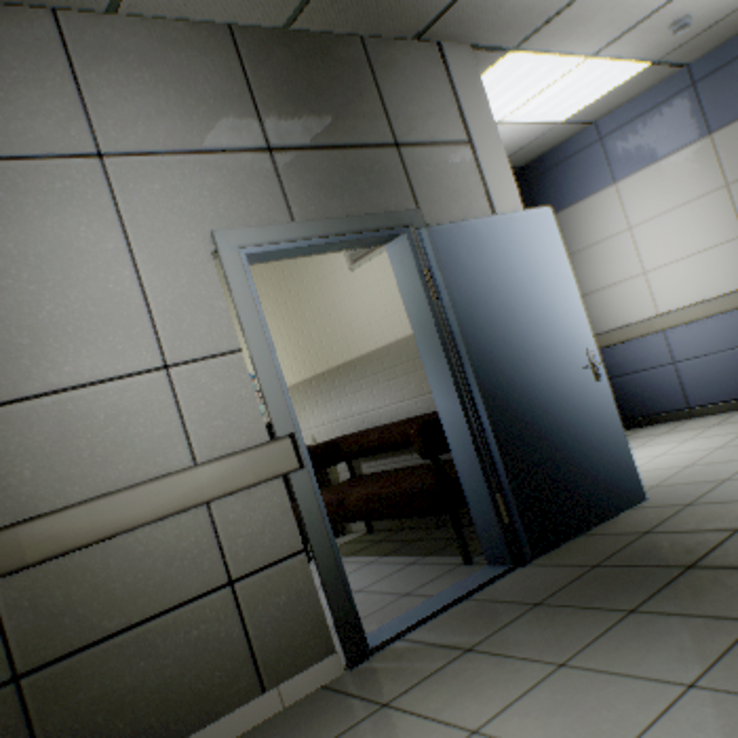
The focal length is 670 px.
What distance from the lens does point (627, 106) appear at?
723 centimetres

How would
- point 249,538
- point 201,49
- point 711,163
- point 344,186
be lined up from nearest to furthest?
point 249,538
point 201,49
point 344,186
point 711,163

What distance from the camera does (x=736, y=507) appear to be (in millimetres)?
3914

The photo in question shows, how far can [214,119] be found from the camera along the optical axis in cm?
342

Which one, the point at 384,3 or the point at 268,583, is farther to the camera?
the point at 384,3

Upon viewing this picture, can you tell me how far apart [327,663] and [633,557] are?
5.50ft

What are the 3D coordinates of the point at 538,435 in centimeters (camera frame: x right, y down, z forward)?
(100, 41, 413)

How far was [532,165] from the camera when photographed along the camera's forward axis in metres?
8.18

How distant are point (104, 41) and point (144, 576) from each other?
2458 mm

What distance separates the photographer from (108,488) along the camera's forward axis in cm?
269

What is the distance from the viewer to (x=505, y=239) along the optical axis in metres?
4.32

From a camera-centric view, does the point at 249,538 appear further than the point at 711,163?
No

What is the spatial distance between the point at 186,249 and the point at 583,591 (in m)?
2.50

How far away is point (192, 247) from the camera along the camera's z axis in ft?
10.4

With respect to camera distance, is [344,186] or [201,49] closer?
[201,49]

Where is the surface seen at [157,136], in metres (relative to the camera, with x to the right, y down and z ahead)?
(-1.02, -1.10, 3.21)

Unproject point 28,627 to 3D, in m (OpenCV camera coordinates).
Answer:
(-1.28, 0.97, 2.39)

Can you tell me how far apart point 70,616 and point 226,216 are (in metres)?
1.96

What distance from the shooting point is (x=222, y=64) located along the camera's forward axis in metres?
3.53

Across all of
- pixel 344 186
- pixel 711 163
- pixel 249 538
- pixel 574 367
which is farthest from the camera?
pixel 711 163

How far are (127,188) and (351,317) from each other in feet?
10.2

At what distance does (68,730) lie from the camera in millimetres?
2388

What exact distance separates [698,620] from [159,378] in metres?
2.39
